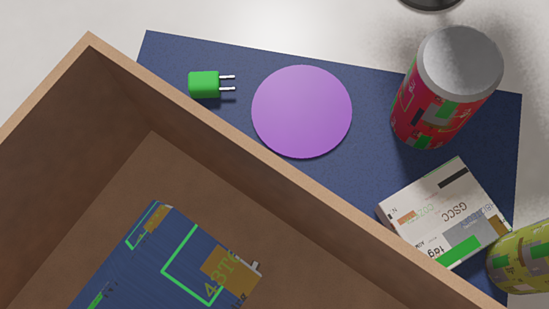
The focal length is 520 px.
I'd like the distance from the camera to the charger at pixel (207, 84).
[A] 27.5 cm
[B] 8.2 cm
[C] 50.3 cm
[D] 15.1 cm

[C]

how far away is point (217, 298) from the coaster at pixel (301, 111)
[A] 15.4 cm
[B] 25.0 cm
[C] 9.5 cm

[B]

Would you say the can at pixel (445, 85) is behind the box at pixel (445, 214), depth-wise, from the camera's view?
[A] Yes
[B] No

[B]

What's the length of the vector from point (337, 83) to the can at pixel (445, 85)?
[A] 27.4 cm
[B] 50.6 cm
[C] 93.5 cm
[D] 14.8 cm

[D]

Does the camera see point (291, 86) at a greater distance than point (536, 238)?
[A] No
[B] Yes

[B]

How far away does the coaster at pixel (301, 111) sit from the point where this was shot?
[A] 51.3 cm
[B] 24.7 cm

[A]

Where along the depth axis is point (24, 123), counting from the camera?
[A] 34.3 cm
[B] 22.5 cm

[A]

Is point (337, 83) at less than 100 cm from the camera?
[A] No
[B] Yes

[B]

